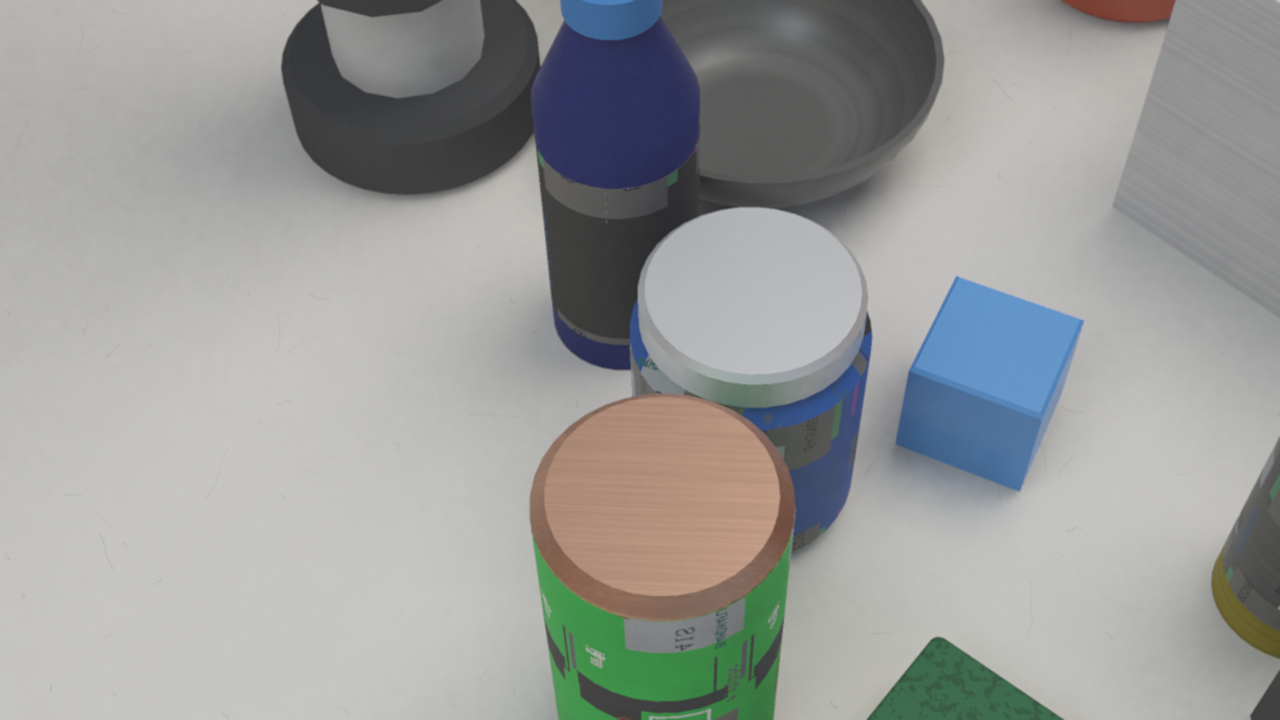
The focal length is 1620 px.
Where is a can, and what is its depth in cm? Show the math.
Location: (663, 562)
Edges: (535, 557), (790, 557)
Size in pixels = 790 − 535 = 255 px
True size ≈ 6.2 cm
Distance = focal length × true size ÷ size in pixels = 1620 × 6.2 ÷ 255 = 39.4 cm
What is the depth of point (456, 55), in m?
0.605
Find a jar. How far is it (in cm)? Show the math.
Location: (763, 341)
Edges: (631, 357), (864, 392)
Size in pixels = √((864 − 631)² + (392 − 357)²) = 236 px
True size ≈ 6.9 cm
Distance = focal length × true size ÷ size in pixels = 1620 × 6.9 ÷ 236 = 47.4 cm
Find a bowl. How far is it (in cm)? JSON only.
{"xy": [804, 92], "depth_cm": 65.2}
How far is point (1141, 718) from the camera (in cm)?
48.9
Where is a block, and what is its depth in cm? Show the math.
Location: (987, 382)
Edges: (953, 465), (1017, 297)
Size in pixels = √((1017 − 953)² + (465 − 297)²) = 180 px
True size ≈ 6.0 cm
Distance = focal length × true size ÷ size in pixels = 1620 × 6.0 ÷ 180 = 54.0 cm
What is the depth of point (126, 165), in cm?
64.0
